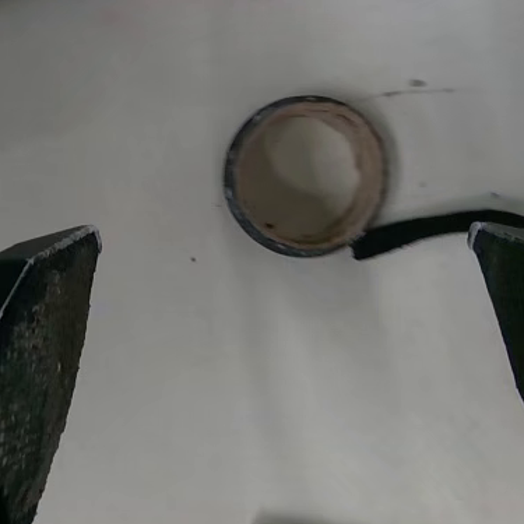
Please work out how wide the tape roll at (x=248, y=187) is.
Roughly 4.6 cm.

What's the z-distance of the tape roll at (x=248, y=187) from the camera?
Its depth is about 15.4 cm.

